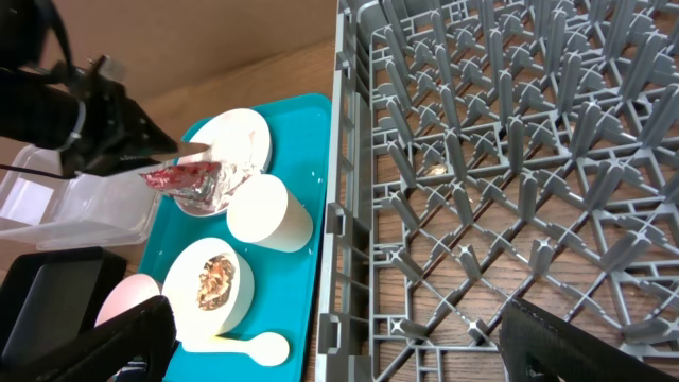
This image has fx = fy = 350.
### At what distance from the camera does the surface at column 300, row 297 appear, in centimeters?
I'd say 39.5 centimeters.

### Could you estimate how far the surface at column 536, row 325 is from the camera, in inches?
Depth: 3.1 inches.

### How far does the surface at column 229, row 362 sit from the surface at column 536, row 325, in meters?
It comes to 0.401 meters.

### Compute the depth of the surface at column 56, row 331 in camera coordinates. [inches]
Depth: 21.9 inches.

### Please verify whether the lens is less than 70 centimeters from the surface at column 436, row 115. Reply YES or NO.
YES.

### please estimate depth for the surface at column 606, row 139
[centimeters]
Maybe 32.0 centimeters.

